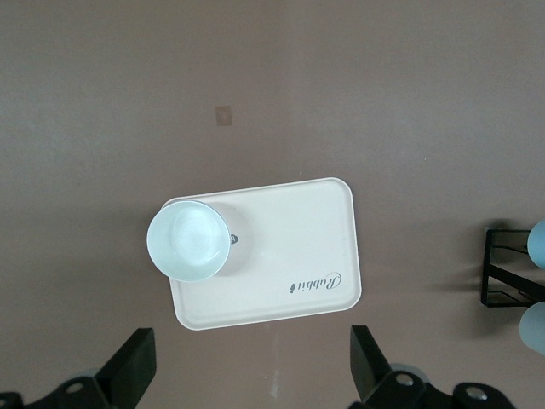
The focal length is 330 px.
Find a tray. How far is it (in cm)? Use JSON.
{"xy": [292, 266], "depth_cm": 53.6}
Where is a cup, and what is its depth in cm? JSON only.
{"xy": [190, 239], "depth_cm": 51.3}
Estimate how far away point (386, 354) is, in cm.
56.1
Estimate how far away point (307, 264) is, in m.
0.537
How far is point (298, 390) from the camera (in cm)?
56.5
